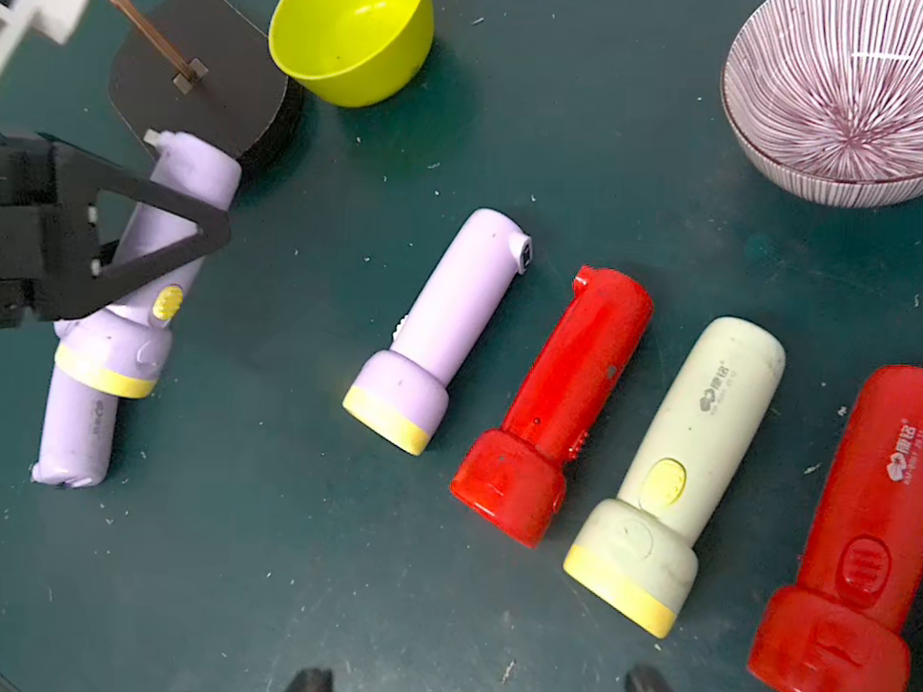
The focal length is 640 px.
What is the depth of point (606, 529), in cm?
24.4
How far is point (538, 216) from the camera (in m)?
0.358
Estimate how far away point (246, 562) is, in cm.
34.0
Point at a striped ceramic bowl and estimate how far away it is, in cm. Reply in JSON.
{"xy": [884, 65], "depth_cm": 30.5}
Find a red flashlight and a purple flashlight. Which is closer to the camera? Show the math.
Red flashlight: pixel (509, 478), depth ~ 26.4 cm
Purple flashlight: pixel (400, 387), depth ~ 29.9 cm
Comparison: 26.4 < 29.9
Closer: red flashlight
